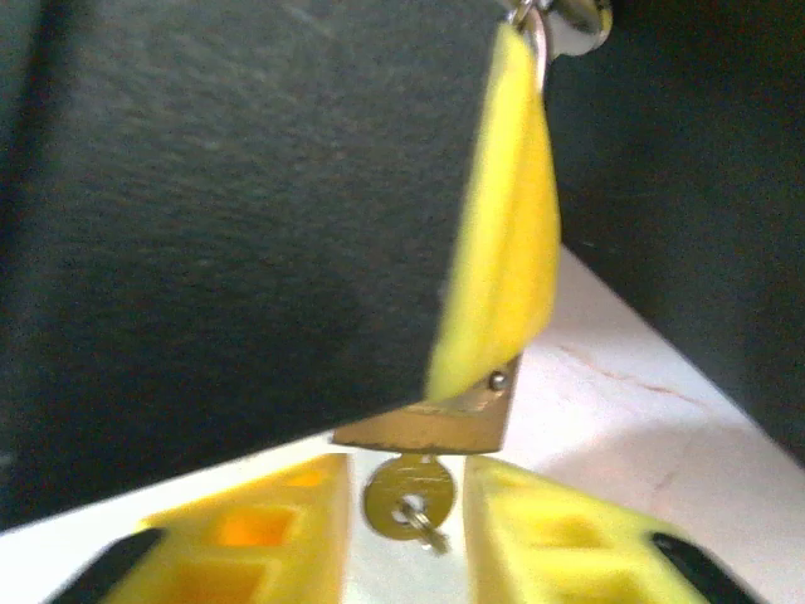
The left/right displacement of the padlock relative to the tool tip is 4 mm right.
Looking through the camera, the padlock is about 74 mm away.
Measured from the fingertips, the key is 11 mm away.
